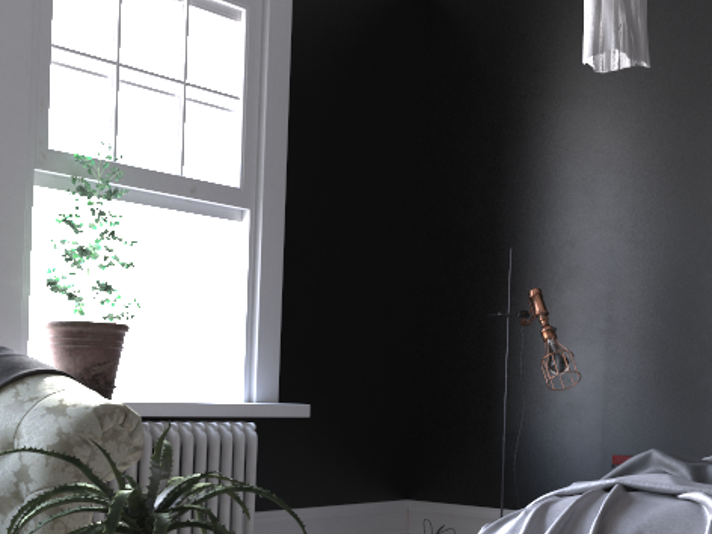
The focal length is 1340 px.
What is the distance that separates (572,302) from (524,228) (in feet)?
1.80

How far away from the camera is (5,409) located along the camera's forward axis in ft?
13.7

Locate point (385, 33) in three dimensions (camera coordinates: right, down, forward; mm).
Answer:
(178, -1367, 8071)

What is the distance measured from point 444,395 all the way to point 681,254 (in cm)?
171

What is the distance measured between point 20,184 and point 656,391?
352 centimetres

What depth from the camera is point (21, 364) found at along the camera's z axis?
14.3 feet

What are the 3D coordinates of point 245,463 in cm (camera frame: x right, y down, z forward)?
(-58, 104, 700)

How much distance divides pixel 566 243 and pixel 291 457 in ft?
6.49

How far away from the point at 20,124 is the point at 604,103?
334 centimetres

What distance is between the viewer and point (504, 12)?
804 cm

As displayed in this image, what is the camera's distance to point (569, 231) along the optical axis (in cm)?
763

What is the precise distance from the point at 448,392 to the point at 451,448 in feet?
1.11

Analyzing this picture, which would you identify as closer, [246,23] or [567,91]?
[246,23]

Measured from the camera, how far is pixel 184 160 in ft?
21.7

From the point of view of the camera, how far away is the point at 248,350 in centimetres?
689

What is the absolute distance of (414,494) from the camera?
8116 millimetres

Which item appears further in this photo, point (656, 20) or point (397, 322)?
point (397, 322)

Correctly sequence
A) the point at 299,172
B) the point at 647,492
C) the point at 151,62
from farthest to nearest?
the point at 299,172, the point at 151,62, the point at 647,492

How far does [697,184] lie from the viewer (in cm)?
717

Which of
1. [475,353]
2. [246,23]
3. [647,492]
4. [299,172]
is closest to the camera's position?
[647,492]

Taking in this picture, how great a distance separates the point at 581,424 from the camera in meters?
7.45

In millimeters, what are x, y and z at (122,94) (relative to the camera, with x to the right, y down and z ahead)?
(-1072, -789, 6314)

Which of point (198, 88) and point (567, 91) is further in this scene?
point (567, 91)
